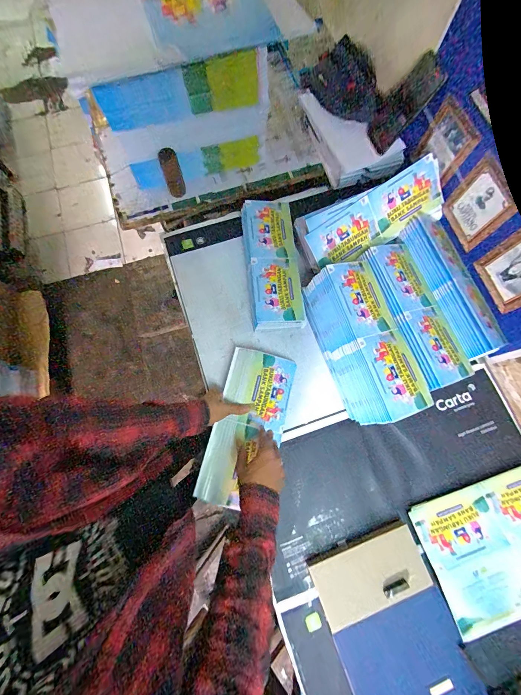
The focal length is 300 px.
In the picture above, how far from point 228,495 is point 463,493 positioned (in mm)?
470

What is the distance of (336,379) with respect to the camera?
2.090 ft

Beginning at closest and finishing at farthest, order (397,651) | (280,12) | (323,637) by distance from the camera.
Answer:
(323,637)
(397,651)
(280,12)

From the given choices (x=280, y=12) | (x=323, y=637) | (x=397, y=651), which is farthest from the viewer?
(x=280, y=12)

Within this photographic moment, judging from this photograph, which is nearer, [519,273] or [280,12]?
[519,273]

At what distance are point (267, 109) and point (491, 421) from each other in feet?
2.81

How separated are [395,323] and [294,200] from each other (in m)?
0.45

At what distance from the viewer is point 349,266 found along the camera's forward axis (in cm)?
58.7

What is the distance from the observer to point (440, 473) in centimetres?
61.1

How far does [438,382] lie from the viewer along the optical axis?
551mm

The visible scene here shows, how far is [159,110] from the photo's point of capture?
594 millimetres

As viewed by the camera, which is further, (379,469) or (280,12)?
(280,12)

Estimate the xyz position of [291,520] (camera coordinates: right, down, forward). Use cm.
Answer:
(6.2, 34.8, 59.6)

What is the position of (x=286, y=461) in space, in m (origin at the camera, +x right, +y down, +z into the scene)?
(0.056, 0.243, 0.631)

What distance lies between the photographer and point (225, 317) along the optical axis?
70.6 cm

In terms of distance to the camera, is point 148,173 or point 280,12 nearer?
point 148,173

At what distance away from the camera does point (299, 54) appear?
0.90 meters

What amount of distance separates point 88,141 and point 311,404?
8.120ft

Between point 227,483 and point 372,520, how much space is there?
30.4 cm

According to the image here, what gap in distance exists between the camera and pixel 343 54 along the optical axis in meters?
0.75

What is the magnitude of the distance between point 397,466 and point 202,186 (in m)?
0.80

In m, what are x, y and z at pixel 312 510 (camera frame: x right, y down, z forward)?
(0.105, 0.331, 0.601)

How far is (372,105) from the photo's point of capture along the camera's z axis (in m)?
0.72
